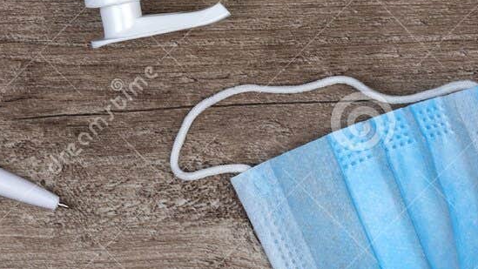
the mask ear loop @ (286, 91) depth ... 38 cm
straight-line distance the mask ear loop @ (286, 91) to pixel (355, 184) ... 3 cm
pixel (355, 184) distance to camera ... 38 cm
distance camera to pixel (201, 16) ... 36 cm
